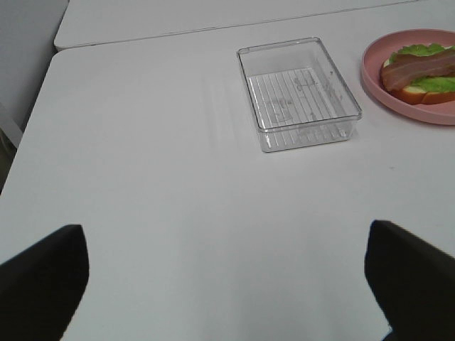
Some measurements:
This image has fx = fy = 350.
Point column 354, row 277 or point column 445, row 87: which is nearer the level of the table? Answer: Of point column 354, row 277 and point column 445, row 87, point column 354, row 277 is lower.
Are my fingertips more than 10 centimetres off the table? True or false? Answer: true
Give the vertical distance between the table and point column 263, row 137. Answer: Relative to the table, the height of point column 263, row 137 is 2.0 centimetres.
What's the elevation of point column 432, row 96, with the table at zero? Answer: Measured up from the table, point column 432, row 96 is at 1.8 centimetres.
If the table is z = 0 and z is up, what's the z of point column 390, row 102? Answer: Relative to the table, the height of point column 390, row 102 is 1.6 centimetres.
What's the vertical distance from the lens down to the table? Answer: The lens's height over the table is 35.6 centimetres.
